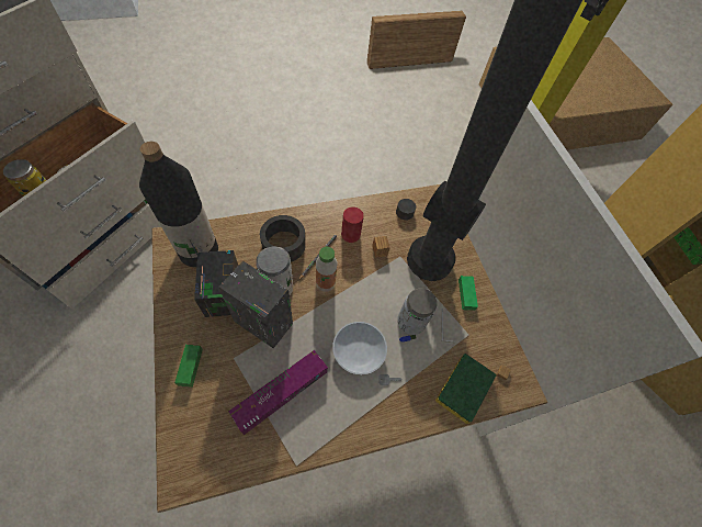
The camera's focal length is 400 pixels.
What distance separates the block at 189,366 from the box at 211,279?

About 6.6 in

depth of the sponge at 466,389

About 30.4 in

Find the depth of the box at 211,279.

About 30.7 in

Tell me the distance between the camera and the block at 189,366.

About 29.8 in

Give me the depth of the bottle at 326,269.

About 31.5 in

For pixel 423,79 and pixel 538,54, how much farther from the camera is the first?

About 72.6 in

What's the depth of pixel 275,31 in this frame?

About 94.5 in

